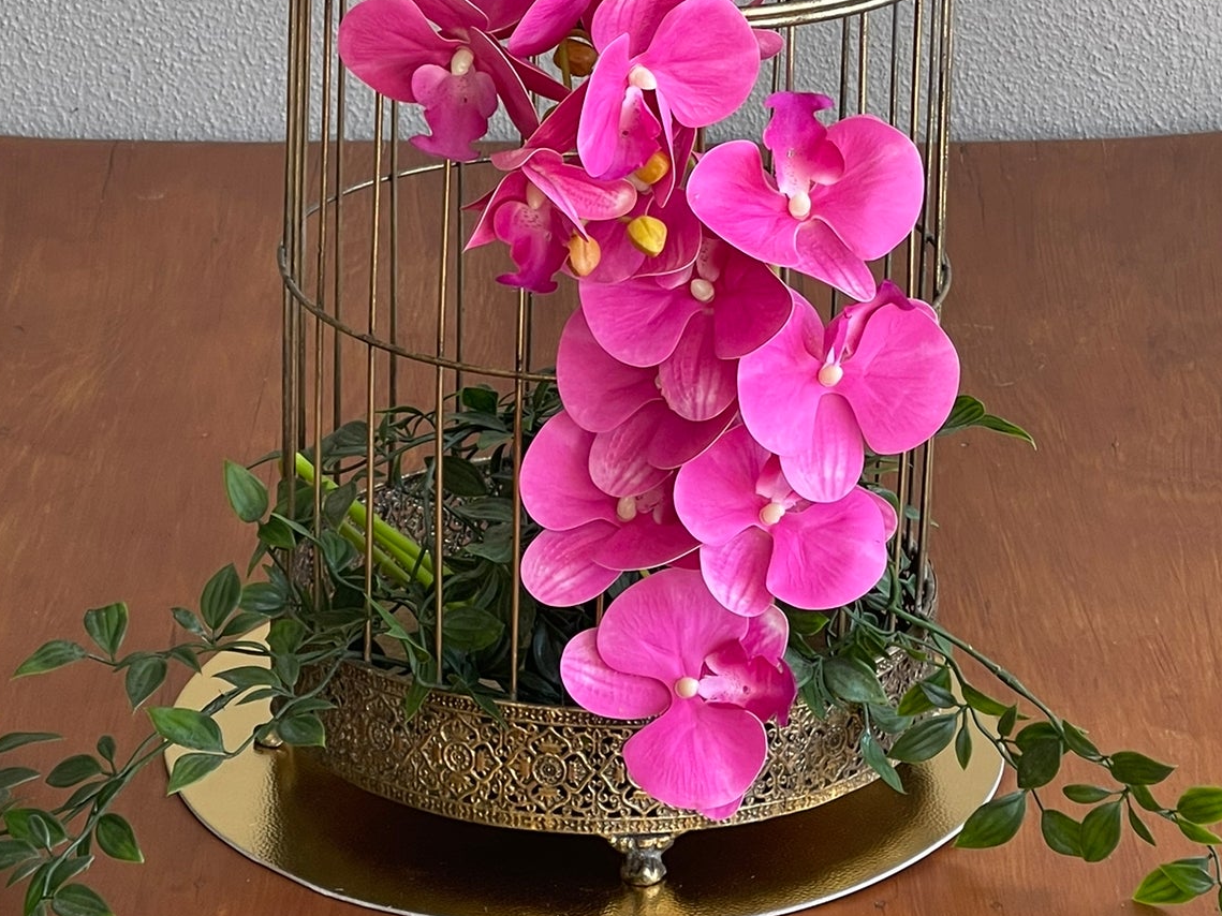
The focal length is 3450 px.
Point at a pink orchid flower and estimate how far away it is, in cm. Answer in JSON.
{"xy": [683, 689], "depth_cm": 115.5}
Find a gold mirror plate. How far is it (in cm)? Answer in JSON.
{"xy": [567, 866], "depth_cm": 124.4}
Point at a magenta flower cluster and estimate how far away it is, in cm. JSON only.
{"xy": [630, 174], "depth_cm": 109.2}
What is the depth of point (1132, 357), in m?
1.64
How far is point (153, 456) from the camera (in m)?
1.53
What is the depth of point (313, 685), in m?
1.25
